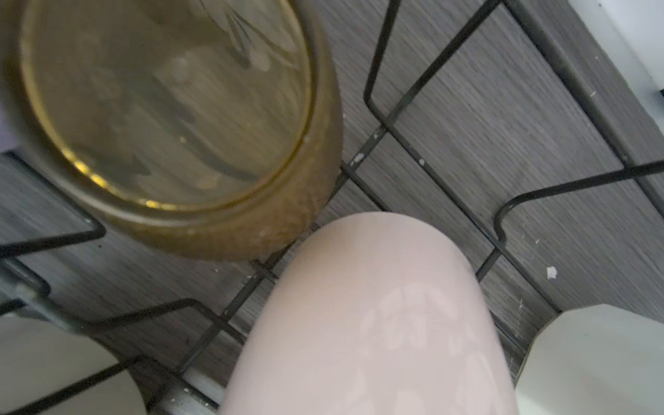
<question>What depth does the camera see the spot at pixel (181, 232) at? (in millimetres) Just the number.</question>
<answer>65</answer>
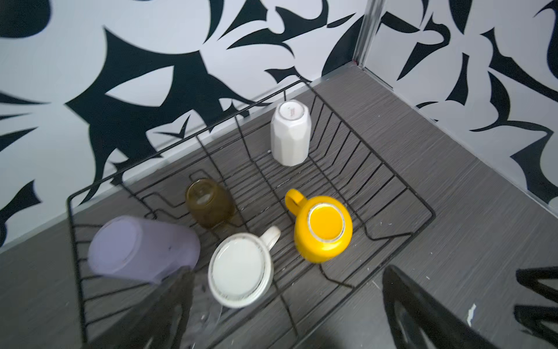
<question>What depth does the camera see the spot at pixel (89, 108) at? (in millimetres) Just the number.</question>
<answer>337</answer>
